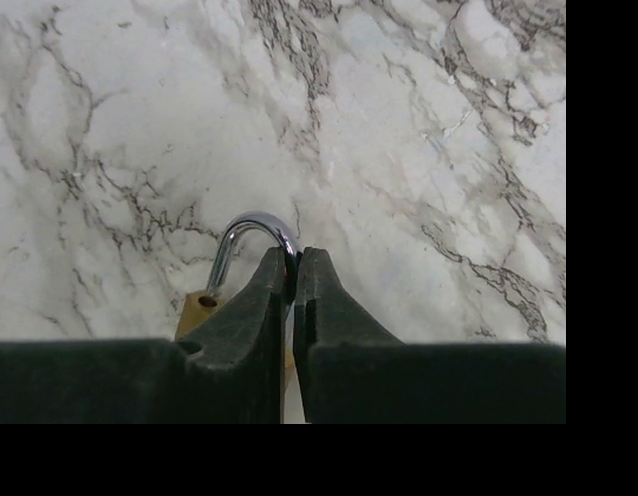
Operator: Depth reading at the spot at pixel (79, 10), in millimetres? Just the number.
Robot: 222
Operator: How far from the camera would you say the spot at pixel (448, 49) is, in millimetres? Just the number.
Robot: 194
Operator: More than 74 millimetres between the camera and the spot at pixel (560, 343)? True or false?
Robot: true
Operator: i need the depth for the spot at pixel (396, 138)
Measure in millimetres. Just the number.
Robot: 193
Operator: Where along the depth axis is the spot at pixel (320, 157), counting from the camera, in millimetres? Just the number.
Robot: 196
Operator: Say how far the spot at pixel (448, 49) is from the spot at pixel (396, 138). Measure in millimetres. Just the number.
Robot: 46
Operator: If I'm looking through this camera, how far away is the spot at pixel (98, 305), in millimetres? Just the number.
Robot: 203
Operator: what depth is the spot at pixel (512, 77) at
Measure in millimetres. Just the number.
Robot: 189
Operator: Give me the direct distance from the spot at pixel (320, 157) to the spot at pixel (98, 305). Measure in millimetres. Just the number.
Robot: 112
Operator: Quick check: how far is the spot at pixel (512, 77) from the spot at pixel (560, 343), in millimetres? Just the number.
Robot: 110
